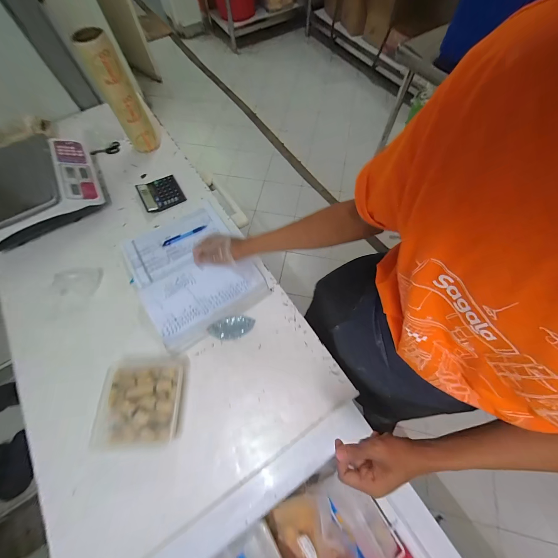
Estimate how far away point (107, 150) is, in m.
0.880
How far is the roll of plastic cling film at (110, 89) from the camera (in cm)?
74.0
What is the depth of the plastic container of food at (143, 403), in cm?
53.3
